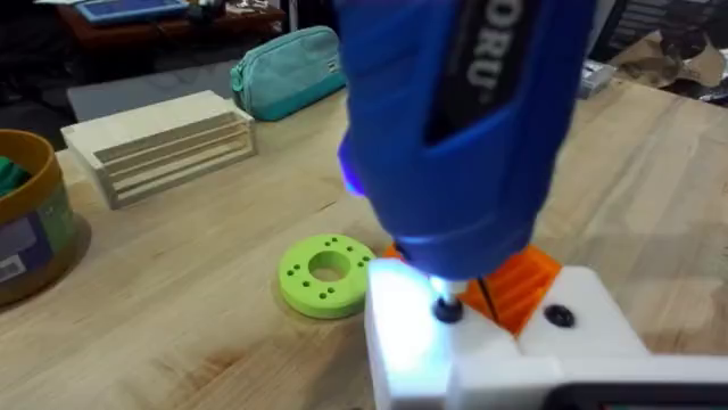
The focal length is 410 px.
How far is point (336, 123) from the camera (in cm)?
62.9
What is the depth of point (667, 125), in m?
0.684
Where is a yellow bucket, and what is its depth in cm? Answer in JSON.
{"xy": [24, 216], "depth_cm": 30.9}
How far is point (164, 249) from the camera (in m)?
0.398
